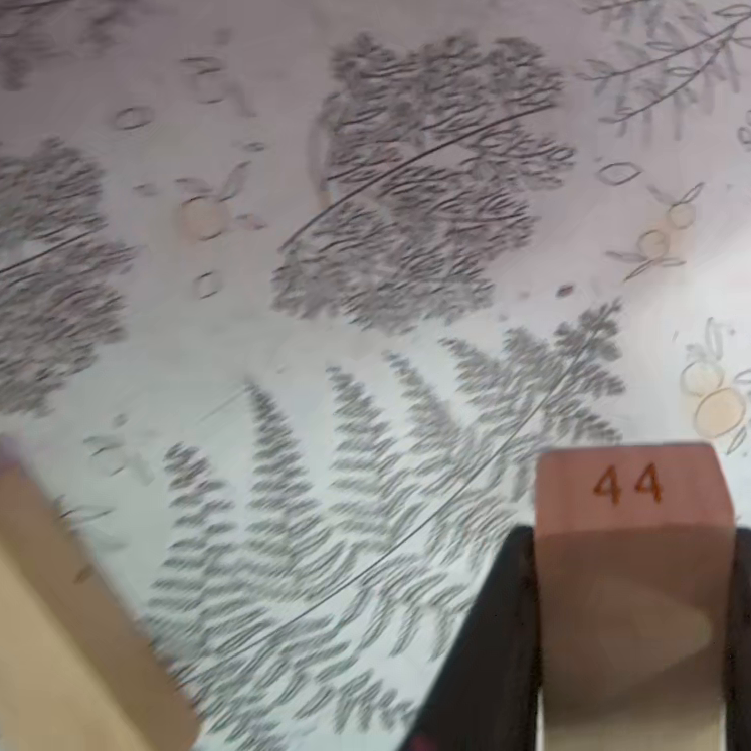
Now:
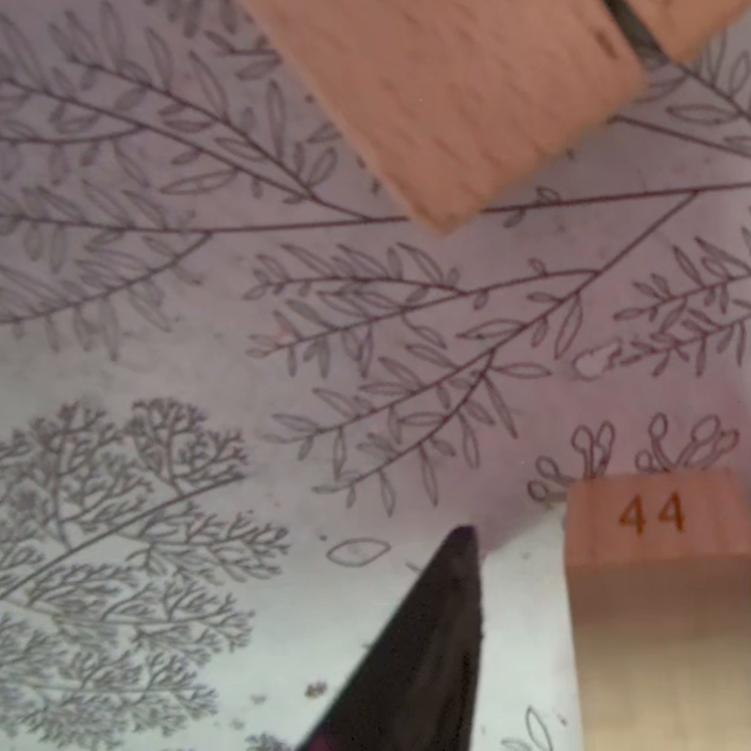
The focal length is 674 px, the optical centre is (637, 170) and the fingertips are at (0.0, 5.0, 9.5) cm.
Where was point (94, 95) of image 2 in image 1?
out of view
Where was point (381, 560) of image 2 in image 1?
[632, 181]
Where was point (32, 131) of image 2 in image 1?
out of view
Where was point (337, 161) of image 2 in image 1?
out of view
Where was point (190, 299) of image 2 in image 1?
out of view
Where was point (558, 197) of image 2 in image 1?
out of view
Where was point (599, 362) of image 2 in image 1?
out of view
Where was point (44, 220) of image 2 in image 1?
out of view
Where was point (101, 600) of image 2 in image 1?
[431, 198]
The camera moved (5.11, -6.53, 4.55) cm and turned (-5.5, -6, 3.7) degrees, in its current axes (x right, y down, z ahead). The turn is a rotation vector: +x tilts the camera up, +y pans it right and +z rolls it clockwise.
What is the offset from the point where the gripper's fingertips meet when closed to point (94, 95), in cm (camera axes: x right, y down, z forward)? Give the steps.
In image 1: out of view, so can't triangulate
Depth by eye ≈ 7.8 cm
Right of the camera = (x − centre x) × depth / focal length = (94 − 637) × 7.8 / 674 = -6.3 cm
Down from the camera = (y − centre y) × depth / focal length = (95 − 170) × 7.8 / 674 = -0.9 cm
Offset = (right, down, depth) − fingertips = (-6.3, -0.9, 7.8) − (0.0, 5.0, 9.5) = (-6.3, -5.9, -1.7) cm
Would closing now pinch that exact spot? no
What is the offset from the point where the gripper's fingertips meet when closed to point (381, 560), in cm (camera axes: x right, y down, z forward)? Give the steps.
In image 1: (632, 181)
Lens distortion: small
Without the rotation = (632, 181) rotated by (5.5, 6, -3.7) degrees = (702, 114)
Shift in y = 114 − 560 = -446 px
Pixels from centre = 114 − 170 = -56 px
Depth = (focal length × move down − pixels from centre × move ahead) / shift = (674 × (-6.53) − (-56) × 4.55) / (-446) = (-4401.22 − (-254.8)) / (-446) = -4146.42 / (-446) = 9.3 cm
Right of the camera ≈ -3.5 cm
Down from the camera ≈ 5.0 cm
Offset = (right, down, depth) − fingertips = (-3.5, 5.0, 9.3) − (0.0, 5.0, 9.5) = (-3.5, 0.0, -0.2) cm
Would closing now pinch that exact spot? maybe
